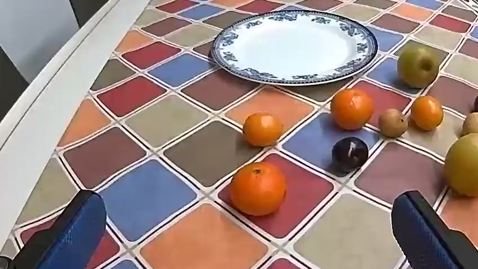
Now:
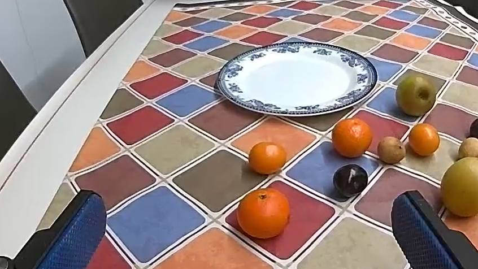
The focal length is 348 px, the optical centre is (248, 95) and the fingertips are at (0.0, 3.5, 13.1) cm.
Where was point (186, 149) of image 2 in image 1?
[178, 120]
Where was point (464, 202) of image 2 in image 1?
[468, 181]
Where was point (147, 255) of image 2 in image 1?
[136, 233]
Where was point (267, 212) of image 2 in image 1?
[262, 187]
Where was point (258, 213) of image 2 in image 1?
[252, 188]
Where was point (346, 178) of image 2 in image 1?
[346, 152]
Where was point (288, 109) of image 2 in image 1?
[285, 79]
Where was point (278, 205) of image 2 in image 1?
[274, 180]
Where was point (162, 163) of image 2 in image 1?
[153, 135]
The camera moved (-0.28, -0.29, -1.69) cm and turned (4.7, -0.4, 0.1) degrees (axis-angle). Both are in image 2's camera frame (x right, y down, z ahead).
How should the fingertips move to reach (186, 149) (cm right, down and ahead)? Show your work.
Match in image 1: (178, 120)
Lens distortion: small
With the camera's turn undone = (178, 120) rotated by (-4.7, 0.4, -0.1) degrees = (180, 149)
Parallax in x = 180 - 186 = -6 px, too small to triangulate
Estimated depth ≈ 36.7 cm
Right of the camera ≈ -6.7 cm
Down from the camera ≈ 5.8 cm
Offset = (right, down, depth) - fingertips = (-6.7, 5.8, 36.7) - (0.0, 3.5, 13.1) = (-6.7, 2.3, 23.6) cm
Would closing now pinch that exact spot? no
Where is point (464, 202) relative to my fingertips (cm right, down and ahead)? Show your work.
Match in image 1: (468, 181)
Lens distortion: too large to triangulate
Estimated depth ≈ 23.0 cm
Right of the camera ≈ 17.2 cm
Down from the camera ≈ 8.5 cm
Offset = (right, down, depth) - fingertips = (17.2, 8.5, 23.0) - (0.0, 3.5, 13.1) = (17.2, 5.0, 9.9) cm
Would closing now pinch that exact spot? no
